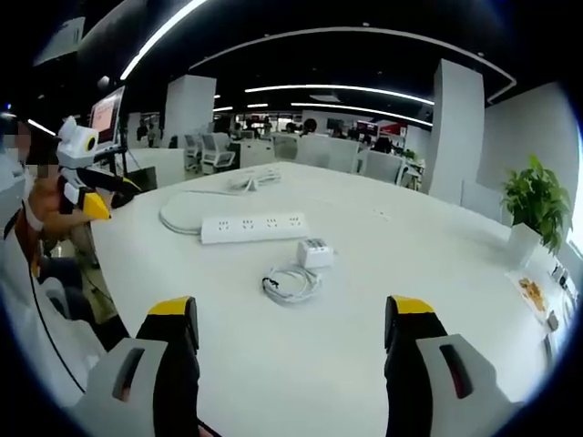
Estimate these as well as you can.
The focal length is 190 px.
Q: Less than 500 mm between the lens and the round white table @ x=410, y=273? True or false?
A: True
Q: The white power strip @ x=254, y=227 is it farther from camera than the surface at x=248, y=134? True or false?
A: False
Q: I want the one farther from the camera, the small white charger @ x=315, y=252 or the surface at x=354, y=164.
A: The surface at x=354, y=164
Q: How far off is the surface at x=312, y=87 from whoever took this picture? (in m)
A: ~4.273 m
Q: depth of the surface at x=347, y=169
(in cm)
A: ~125.6 cm
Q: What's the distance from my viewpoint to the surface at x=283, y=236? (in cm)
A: ~35.9 cm
